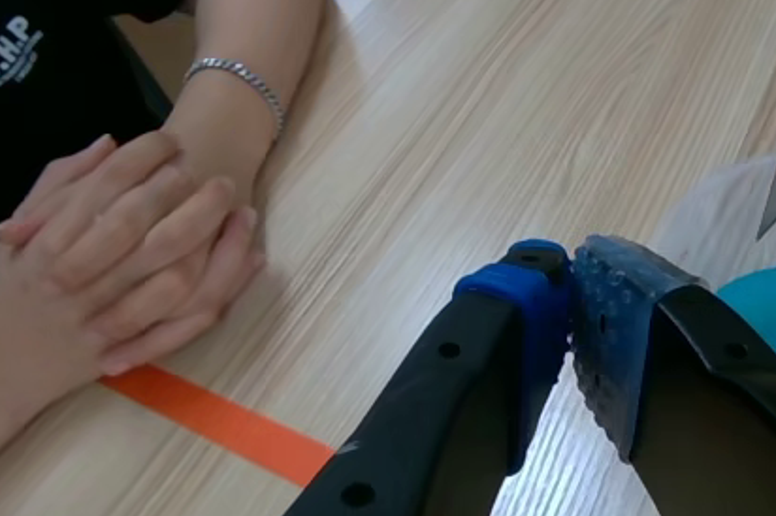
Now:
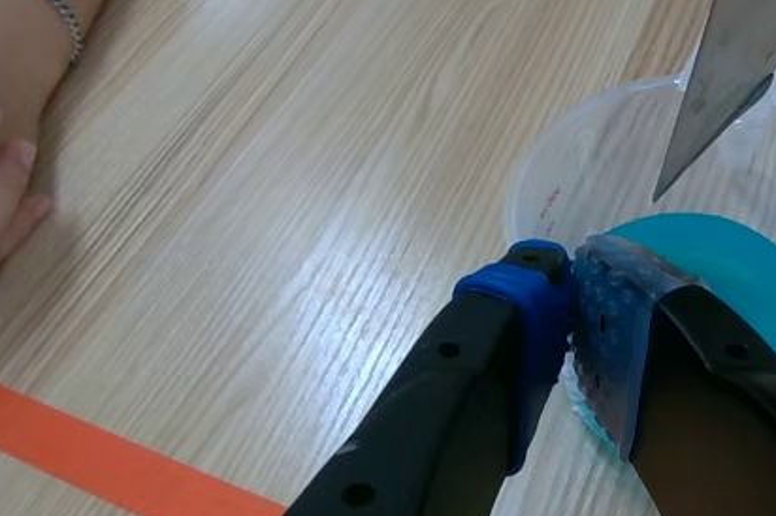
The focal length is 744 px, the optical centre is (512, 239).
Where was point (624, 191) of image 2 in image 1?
[744, 249]
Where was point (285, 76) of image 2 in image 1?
[448, 149]
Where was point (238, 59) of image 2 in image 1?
[408, 135]
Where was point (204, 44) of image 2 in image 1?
[379, 122]
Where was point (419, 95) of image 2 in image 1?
[562, 163]
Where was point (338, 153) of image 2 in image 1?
[495, 215]
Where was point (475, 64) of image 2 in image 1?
[611, 136]
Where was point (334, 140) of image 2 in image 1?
[491, 203]
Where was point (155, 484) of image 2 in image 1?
hidden
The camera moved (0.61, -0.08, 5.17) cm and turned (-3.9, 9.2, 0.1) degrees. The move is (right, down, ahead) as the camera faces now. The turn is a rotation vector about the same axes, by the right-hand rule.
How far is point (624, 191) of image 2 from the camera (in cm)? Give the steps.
Match in image 1: (744, 249)
Lens distortion: small
With the camera's turn undone = (744, 249) rotated by (3.9, -9.2, -0.1) degrees = (618, 198)
Disparity in y = 198 - 191 = 7 px, too small to triangulate
Depth by eye ≈ 23.3 cm
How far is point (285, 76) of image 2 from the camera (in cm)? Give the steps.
Match in image 1: (448, 149)
Lens distortion: small
With the camera's turn undone = (448, 149) rotated by (3.9, -9.2, -0.1) degrees = (323, 94)
Disparity in x = 323 - 285 = 38 px
Pixels from centre = 323 - 512 = -189 px
Depth = (focal length * move right - pixels from centre * move ahead) / disparity = (744 * 0.61 - (-189) * 5.17) / 38 = (453.84 - (-977.13)) / 38 = 1430.97 / 38 = 37.7 cm
